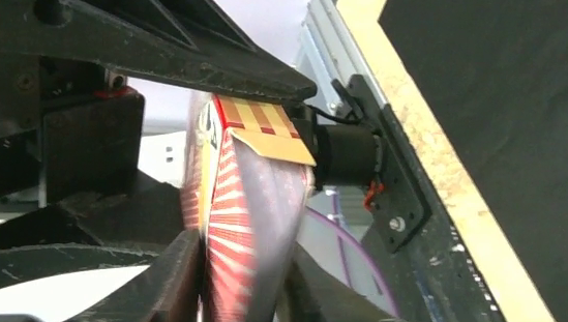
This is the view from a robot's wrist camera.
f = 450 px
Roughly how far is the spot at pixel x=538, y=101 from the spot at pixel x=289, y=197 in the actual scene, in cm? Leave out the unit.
26.6

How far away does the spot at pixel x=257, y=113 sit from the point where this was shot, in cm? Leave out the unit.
13.1

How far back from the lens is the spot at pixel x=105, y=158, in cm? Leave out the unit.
18.5

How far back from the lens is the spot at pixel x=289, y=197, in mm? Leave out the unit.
99

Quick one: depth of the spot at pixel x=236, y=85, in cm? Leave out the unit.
13.7

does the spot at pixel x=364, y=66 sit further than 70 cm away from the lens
Nope

